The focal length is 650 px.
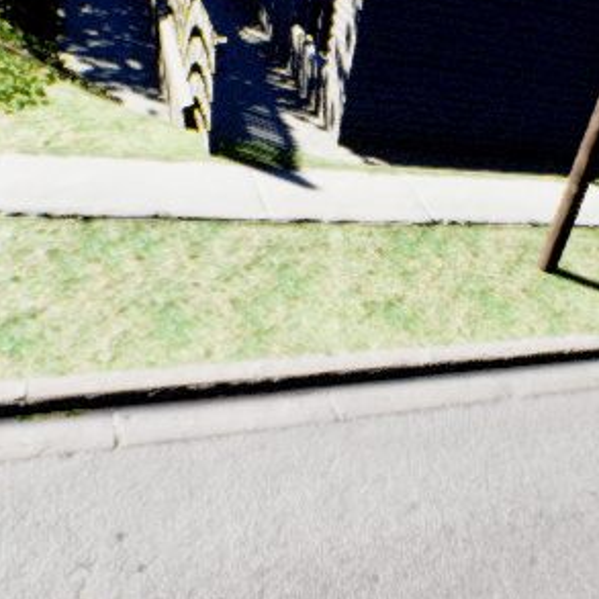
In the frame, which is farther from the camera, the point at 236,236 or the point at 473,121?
the point at 473,121

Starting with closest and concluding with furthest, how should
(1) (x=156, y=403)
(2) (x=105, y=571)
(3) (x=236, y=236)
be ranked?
(2) (x=105, y=571) < (1) (x=156, y=403) < (3) (x=236, y=236)

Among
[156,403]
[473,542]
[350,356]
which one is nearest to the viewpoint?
[473,542]

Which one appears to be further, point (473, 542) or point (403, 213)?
point (403, 213)

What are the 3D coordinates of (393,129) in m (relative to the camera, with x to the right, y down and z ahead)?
(1.63, -2.90, 10.93)

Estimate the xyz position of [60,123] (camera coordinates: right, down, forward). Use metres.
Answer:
(-2.48, -1.92, 7.68)

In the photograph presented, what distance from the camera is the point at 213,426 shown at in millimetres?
4381

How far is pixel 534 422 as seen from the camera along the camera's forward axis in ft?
15.3

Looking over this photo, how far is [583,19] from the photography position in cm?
1033

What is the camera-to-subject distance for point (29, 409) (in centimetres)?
433

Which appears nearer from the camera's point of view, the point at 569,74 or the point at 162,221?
the point at 162,221

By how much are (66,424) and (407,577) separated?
7.20ft

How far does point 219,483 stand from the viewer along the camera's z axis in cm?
403

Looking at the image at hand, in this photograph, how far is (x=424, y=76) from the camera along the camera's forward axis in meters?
10.4

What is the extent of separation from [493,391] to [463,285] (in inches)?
50.4

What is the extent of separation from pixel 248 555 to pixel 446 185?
524 cm

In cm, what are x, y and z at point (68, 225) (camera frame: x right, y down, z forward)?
(-180, -62, 583)

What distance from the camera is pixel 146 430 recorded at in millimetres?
4313

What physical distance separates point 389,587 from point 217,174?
4.63 m

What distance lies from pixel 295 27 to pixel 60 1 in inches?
205

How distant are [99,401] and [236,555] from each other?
4.45 feet

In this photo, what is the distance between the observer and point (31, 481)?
13.0 ft

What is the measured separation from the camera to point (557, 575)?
366 centimetres
